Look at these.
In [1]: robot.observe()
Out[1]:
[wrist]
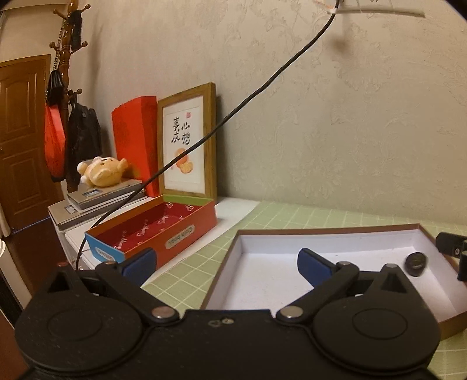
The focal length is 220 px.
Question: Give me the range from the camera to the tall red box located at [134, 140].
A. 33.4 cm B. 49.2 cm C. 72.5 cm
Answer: C. 72.5 cm

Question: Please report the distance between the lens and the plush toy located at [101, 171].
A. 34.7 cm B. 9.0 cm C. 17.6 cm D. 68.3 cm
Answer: D. 68.3 cm

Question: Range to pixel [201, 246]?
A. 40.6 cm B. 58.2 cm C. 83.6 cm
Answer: A. 40.6 cm

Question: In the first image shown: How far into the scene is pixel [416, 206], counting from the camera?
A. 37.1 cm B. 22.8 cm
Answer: A. 37.1 cm

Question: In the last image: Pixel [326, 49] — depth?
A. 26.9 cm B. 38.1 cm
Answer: B. 38.1 cm

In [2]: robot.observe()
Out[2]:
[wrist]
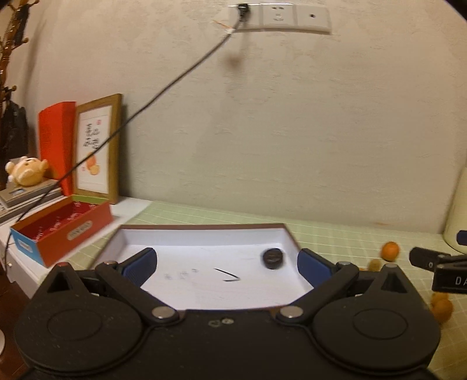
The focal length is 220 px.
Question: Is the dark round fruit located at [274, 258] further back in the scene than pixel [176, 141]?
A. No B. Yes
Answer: A. No

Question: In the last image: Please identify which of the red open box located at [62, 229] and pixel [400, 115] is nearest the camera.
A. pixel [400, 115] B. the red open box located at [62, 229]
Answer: B. the red open box located at [62, 229]

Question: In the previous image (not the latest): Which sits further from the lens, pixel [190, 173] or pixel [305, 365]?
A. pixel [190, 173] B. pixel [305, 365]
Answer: A. pixel [190, 173]

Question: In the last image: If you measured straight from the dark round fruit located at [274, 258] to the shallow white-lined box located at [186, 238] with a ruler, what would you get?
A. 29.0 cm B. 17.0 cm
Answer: B. 17.0 cm

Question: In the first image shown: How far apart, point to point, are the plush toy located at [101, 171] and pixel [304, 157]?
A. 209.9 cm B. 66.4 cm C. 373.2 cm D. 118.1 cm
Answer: B. 66.4 cm

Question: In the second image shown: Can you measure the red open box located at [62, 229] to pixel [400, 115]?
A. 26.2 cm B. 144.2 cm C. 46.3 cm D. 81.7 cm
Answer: D. 81.7 cm

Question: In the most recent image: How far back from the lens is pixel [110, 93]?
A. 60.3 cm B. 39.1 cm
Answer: A. 60.3 cm

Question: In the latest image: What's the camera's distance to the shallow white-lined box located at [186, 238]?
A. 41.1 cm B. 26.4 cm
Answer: A. 41.1 cm

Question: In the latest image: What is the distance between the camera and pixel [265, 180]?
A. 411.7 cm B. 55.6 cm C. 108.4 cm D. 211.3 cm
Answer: B. 55.6 cm

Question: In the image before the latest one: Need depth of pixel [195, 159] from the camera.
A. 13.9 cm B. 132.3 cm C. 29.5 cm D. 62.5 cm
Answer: D. 62.5 cm

